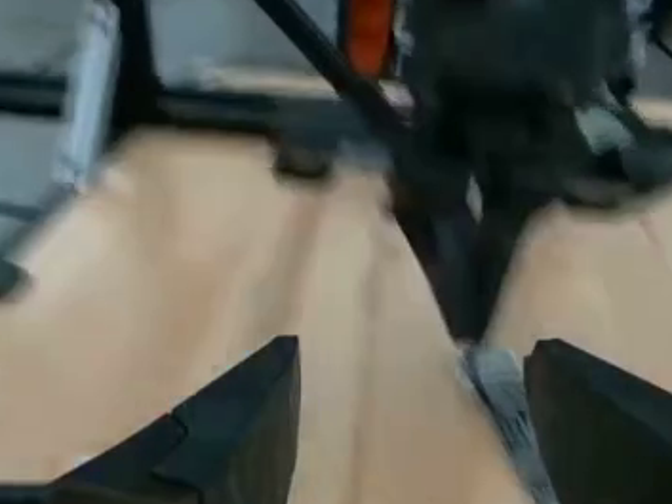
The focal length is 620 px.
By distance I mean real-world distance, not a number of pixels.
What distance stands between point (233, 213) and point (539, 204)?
0.822 ft

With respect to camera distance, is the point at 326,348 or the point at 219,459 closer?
the point at 219,459

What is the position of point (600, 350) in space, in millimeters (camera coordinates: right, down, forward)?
(148, 55, 341)

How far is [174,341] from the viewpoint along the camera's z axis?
1.099ft

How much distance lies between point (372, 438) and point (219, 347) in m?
0.10

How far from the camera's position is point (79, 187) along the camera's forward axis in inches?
18.46

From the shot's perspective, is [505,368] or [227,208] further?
[227,208]

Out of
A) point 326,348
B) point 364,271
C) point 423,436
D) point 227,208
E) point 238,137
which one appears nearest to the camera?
point 423,436

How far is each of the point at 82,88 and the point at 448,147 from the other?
34.0 centimetres

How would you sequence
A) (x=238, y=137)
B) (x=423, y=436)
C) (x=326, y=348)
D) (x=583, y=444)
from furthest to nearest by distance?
(x=238, y=137)
(x=326, y=348)
(x=423, y=436)
(x=583, y=444)

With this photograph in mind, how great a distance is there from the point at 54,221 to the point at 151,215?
0.07 metres

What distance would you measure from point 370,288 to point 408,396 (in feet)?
0.30

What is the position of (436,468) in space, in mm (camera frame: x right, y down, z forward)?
(45, 97, 273)

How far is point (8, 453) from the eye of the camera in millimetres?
272

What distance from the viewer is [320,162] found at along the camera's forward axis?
25.7cm

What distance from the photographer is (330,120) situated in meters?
0.24

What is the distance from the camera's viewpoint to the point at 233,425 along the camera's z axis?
0.234ft

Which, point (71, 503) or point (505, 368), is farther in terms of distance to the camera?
point (505, 368)

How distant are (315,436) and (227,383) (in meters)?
0.21

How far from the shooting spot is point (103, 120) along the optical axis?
0.49 metres

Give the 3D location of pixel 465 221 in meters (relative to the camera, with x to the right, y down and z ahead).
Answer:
(0.055, -0.013, 0.260)

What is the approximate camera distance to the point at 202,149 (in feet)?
1.77

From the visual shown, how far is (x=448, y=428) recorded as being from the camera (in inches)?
11.48
